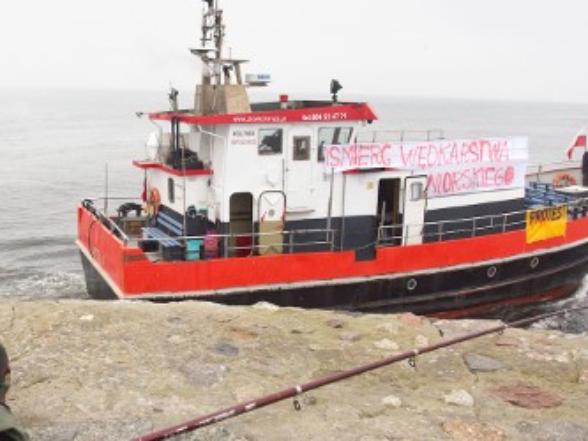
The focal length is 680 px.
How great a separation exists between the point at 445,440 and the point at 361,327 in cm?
113

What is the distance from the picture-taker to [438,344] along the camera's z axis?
2.90 meters

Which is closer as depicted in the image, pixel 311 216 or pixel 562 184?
pixel 311 216

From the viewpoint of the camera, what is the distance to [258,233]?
38.0ft

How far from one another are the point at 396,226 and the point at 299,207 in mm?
1782

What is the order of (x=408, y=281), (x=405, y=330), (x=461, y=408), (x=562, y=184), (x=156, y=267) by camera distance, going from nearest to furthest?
(x=461, y=408)
(x=405, y=330)
(x=156, y=267)
(x=408, y=281)
(x=562, y=184)

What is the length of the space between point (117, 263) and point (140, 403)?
28.6ft

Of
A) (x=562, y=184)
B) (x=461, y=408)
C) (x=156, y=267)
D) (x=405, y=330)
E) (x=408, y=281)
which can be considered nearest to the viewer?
(x=461, y=408)

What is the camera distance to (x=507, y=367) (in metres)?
2.94

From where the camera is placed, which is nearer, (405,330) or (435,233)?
(405,330)

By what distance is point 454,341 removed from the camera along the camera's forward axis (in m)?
2.98

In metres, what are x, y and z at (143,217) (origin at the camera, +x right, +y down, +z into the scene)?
(-3.09, -0.05, 13.73)

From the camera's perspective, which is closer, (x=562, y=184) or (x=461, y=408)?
(x=461, y=408)

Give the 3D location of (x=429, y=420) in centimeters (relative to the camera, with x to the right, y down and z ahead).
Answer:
(48, 72, 241)

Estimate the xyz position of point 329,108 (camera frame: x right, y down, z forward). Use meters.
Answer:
(0.57, -1.86, 11.55)

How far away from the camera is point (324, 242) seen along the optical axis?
11715 mm

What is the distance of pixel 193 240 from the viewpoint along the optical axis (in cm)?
1154

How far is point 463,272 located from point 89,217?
7.31 meters

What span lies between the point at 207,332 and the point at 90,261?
10091 mm

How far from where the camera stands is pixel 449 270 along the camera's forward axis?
1290cm

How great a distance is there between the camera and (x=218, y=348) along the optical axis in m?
2.96

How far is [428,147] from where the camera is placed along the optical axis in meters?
12.6

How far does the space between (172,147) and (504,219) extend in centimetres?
708
